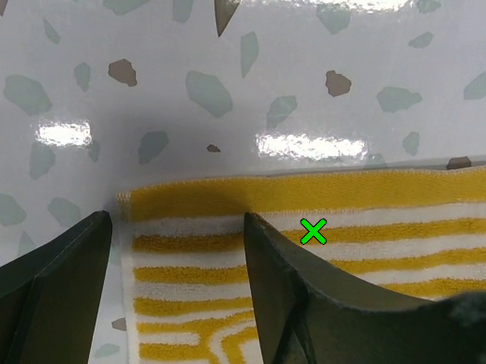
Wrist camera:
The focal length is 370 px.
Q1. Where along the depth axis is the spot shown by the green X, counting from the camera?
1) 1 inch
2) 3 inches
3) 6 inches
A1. 3) 6 inches

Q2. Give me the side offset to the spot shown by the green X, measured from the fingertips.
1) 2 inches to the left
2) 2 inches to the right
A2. 2) 2 inches to the right

